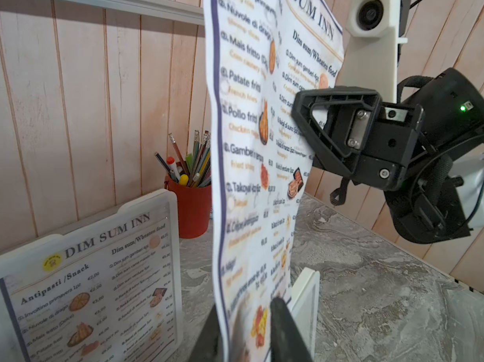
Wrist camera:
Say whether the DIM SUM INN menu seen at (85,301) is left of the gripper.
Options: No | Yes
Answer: Yes
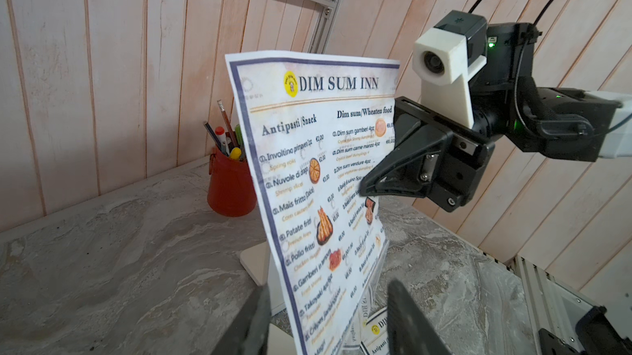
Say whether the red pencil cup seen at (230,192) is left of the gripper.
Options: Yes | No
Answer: Yes
